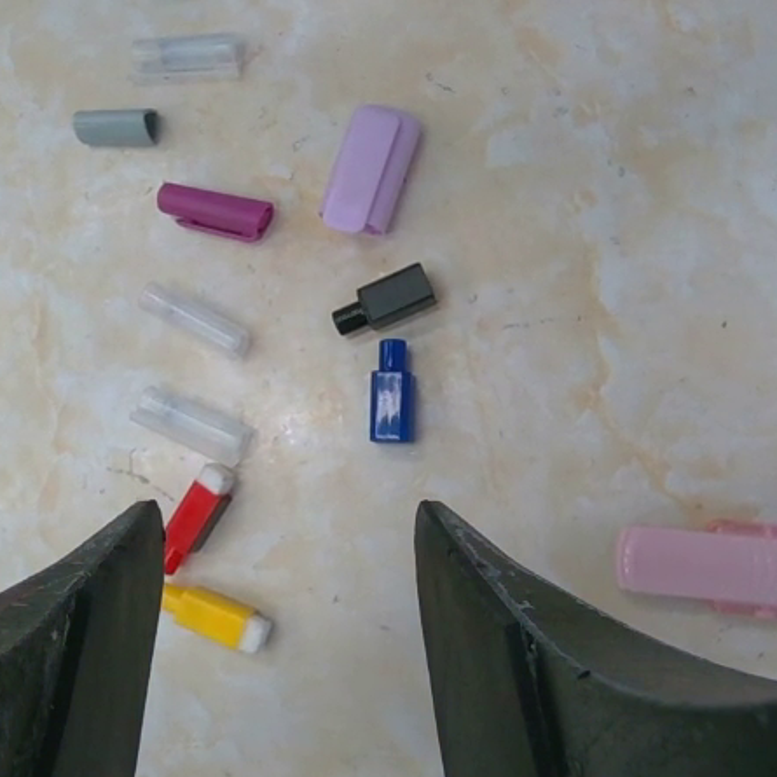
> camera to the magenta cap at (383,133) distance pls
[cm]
24.2 cm
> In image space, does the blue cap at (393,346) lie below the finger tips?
No
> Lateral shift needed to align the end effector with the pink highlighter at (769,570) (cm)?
Right by 13.3 cm
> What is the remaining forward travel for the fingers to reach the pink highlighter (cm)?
2.2 cm
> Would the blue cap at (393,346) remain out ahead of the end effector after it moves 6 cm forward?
Yes
